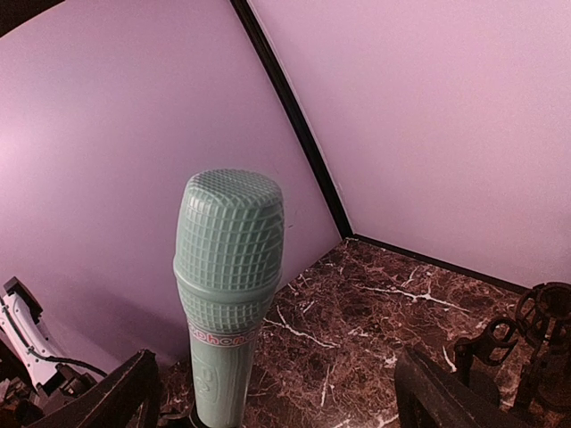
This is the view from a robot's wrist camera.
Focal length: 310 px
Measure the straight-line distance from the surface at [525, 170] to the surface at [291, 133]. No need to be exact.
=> Going straight from the surface at [525, 170] to the surface at [291, 133] covers 60 cm.
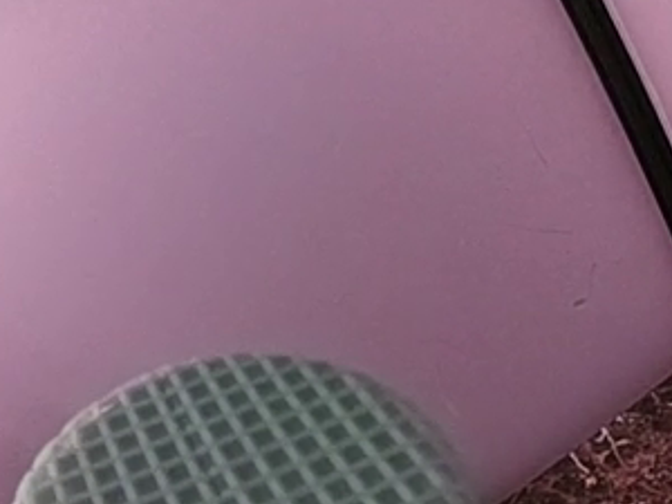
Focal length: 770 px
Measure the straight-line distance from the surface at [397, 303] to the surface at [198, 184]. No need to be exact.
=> Going straight from the surface at [397, 303] to the surface at [198, 184] covers 22 cm.
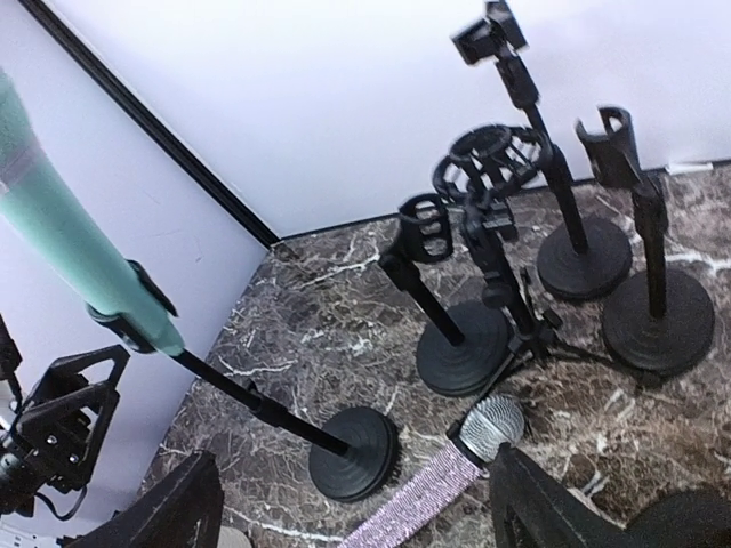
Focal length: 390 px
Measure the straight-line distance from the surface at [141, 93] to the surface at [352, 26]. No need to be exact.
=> Going straight from the surface at [141, 93] to the surface at [352, 26] covers 51 cm.
